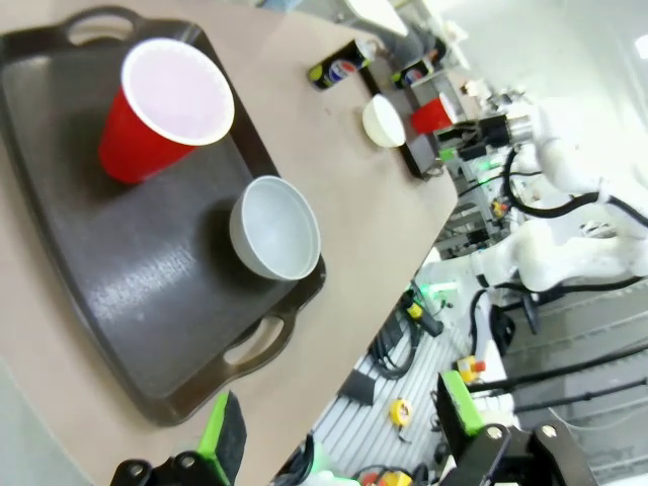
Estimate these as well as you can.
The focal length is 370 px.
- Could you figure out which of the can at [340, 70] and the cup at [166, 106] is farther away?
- It would be the can.
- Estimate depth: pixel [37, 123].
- Roughly 23.3 cm from the viewpoint.
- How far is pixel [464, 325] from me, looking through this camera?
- The camera is 124.5 cm from pixel [464, 325].
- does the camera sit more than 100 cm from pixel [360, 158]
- nope
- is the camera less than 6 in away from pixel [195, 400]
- nope
